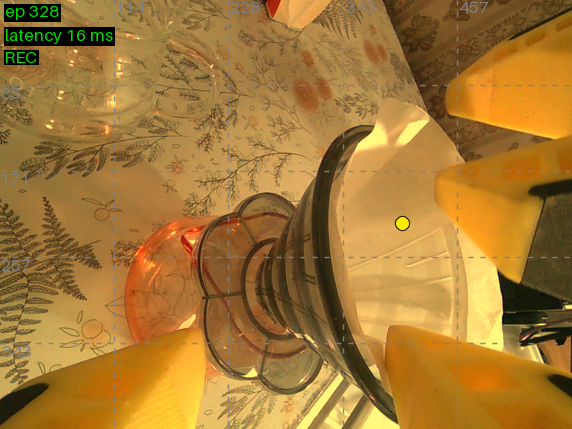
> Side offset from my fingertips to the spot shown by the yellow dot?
4.9 centimetres right
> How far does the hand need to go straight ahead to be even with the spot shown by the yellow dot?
around 6.9 centimetres
